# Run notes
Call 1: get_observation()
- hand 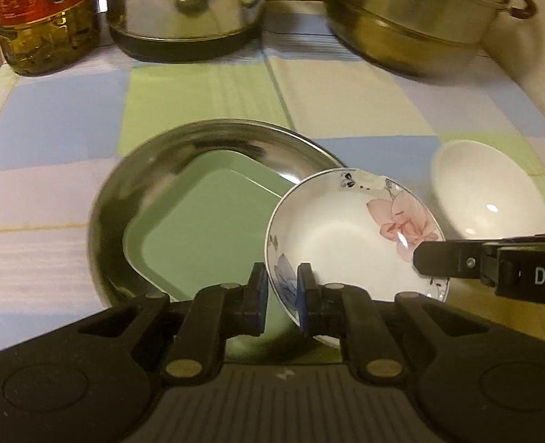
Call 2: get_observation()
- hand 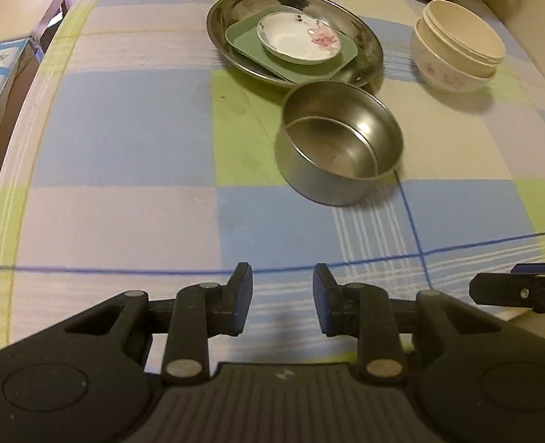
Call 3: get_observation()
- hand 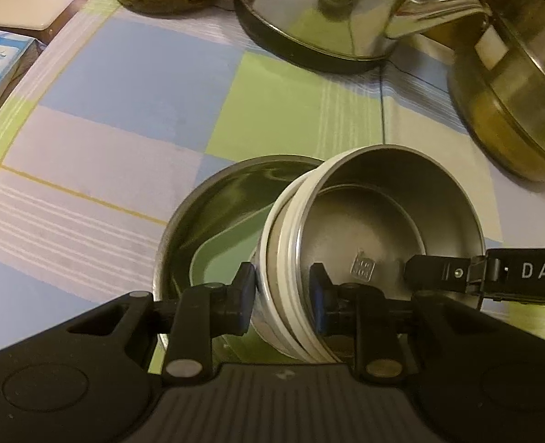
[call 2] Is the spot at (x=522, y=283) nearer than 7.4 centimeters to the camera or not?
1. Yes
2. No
2.
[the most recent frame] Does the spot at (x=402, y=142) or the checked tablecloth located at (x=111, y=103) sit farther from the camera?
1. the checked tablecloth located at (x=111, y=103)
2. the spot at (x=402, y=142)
2.
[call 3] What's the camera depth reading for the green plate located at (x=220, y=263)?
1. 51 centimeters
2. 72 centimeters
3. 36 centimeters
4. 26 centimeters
4.
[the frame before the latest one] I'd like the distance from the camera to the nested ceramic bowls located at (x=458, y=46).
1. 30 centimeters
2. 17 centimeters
1.
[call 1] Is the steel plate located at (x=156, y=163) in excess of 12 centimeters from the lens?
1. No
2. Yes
2.
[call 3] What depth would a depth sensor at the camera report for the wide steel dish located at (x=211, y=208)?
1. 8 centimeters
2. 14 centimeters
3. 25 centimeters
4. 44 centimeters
3.
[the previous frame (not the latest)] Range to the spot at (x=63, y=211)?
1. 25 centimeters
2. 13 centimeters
1.
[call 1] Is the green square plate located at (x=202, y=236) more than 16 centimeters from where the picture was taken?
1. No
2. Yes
2.
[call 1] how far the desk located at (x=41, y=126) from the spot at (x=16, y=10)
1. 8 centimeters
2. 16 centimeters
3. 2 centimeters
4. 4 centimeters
2.
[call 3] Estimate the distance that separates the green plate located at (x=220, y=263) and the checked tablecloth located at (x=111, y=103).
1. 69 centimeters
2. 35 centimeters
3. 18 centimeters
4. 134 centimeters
3.
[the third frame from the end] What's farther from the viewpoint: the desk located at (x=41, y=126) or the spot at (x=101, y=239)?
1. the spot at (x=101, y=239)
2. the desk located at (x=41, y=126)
2.
